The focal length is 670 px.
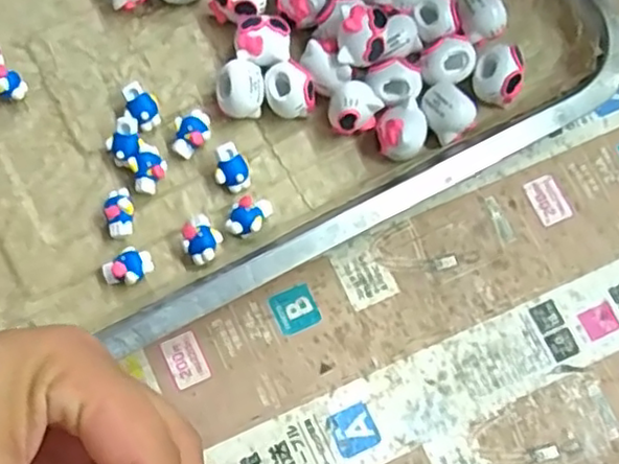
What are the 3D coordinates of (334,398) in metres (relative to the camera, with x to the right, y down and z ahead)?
(0.011, 0.075, 0.299)

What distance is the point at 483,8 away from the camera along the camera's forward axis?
0.34 m

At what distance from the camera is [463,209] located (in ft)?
1.11

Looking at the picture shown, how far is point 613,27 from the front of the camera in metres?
0.35

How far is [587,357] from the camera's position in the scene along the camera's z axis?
1.067 feet

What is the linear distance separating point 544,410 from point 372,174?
133 millimetres

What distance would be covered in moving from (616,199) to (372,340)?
14.0 centimetres

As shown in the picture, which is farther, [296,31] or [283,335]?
[296,31]

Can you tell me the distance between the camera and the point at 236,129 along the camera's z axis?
32.7 cm

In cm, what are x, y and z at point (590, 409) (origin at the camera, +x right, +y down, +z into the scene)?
(12.5, 8.1, 31.8)

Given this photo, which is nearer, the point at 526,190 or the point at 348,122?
the point at 348,122

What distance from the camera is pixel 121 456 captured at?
0.18 m

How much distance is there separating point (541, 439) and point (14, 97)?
0.29 meters

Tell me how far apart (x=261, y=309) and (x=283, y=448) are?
0.06 m

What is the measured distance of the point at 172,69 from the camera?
0.33 metres

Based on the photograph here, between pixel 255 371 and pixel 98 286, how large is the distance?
0.264ft

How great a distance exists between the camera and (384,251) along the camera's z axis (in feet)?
1.06

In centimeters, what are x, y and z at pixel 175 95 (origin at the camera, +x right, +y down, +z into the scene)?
(-6.6, -6.6, 32.8)

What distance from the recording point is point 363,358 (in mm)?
307

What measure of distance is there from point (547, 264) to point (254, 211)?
0.465 ft
